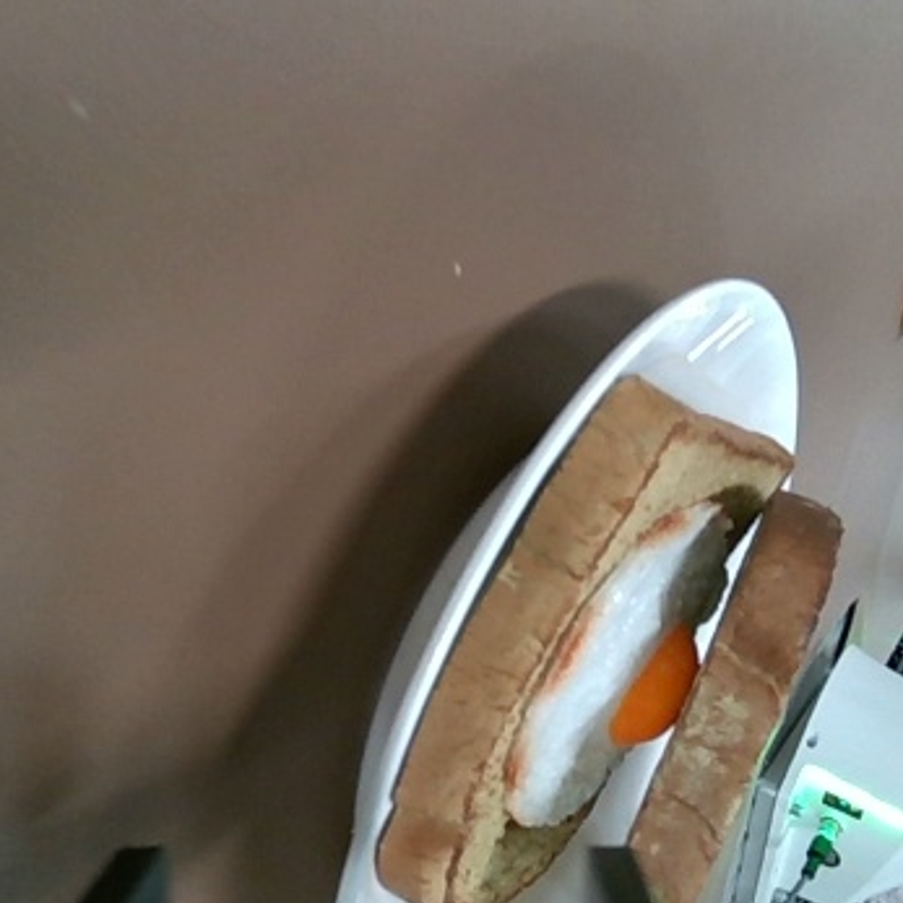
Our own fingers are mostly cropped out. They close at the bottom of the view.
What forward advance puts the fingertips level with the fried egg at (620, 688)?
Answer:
6.5 centimeters
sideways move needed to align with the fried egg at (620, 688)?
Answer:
Right: 5.1 centimeters
